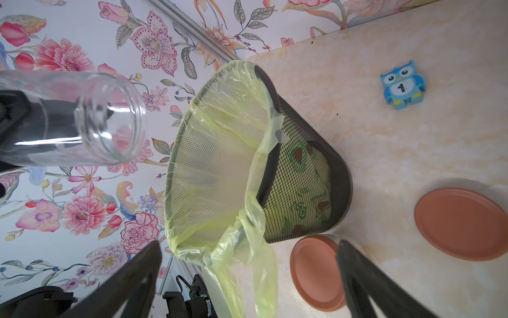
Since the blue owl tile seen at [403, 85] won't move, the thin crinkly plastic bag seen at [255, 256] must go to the right in the image to meet it.
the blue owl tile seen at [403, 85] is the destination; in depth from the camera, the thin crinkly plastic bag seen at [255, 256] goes farther
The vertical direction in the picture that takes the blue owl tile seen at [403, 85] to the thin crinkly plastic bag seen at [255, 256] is down.
